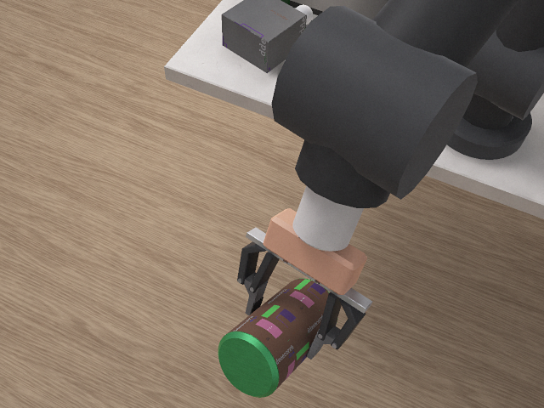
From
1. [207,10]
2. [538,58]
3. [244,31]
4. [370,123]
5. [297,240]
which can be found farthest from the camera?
[207,10]

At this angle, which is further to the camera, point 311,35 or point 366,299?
point 366,299

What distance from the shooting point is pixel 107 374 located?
4.398 ft

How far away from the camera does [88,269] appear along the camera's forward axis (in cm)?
149.6

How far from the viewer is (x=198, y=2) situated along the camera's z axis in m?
2.163

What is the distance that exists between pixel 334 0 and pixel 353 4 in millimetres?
33

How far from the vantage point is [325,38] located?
0.402 meters

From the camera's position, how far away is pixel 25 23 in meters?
2.053

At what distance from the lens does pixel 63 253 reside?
4.987 feet

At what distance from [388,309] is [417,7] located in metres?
1.145

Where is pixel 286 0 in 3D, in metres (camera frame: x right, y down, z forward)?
(0.024, -0.348, 0.992)

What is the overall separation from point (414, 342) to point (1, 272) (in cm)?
105.2

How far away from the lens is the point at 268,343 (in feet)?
1.650

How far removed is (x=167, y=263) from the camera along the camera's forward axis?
1517 mm

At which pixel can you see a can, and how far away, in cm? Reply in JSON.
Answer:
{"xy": [273, 338], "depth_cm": 51.0}

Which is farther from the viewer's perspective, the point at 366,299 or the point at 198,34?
the point at 198,34

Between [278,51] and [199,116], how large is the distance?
37.97 inches

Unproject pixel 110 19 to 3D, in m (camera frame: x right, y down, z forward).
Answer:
(-0.578, -0.660, 2.084)
